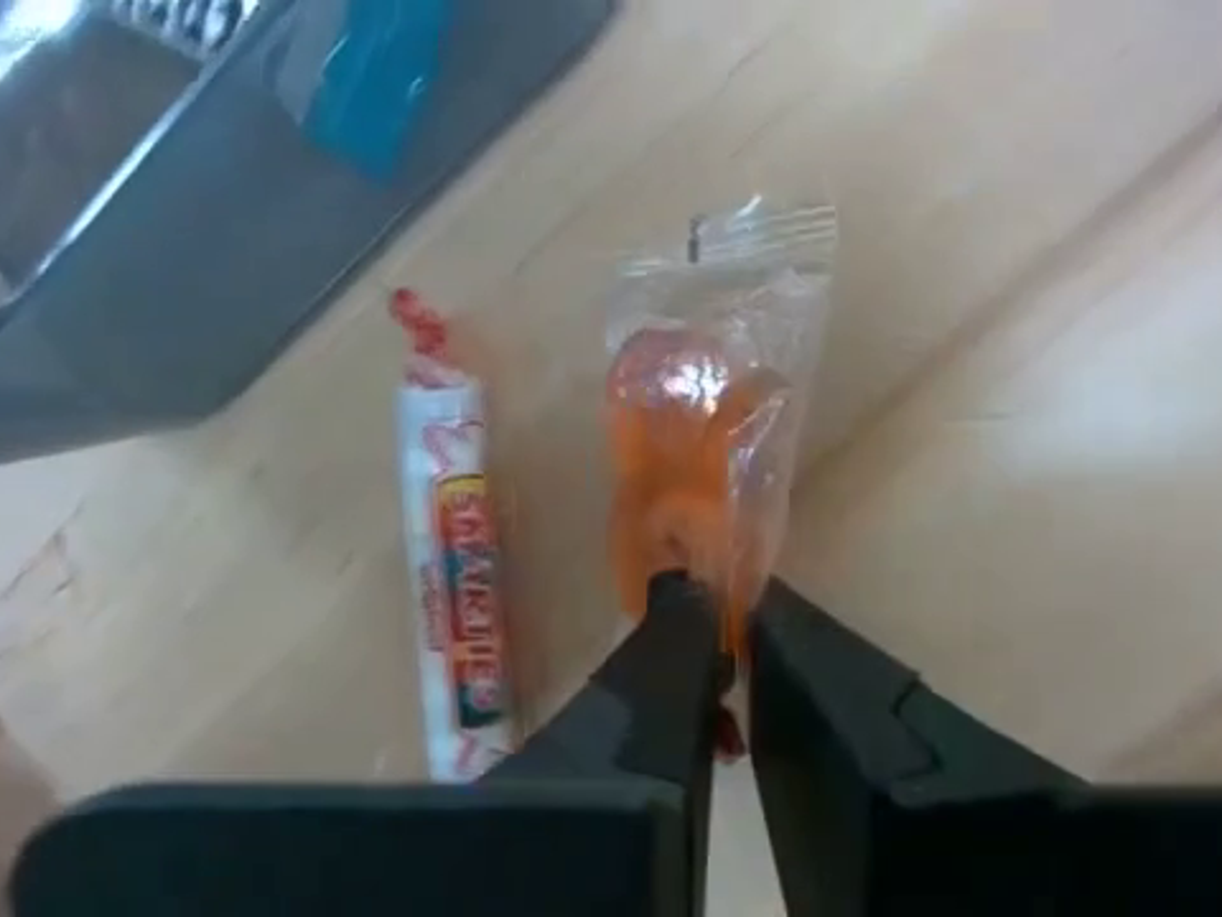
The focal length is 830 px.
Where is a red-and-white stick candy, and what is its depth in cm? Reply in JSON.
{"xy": [456, 599], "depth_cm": 11.7}
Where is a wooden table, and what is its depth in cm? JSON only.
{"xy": [1157, 383], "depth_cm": 10.1}
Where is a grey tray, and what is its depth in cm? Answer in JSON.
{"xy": [215, 230], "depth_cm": 9.4}
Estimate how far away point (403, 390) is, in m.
0.117
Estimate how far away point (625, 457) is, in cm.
11.1
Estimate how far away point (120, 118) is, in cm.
12.9
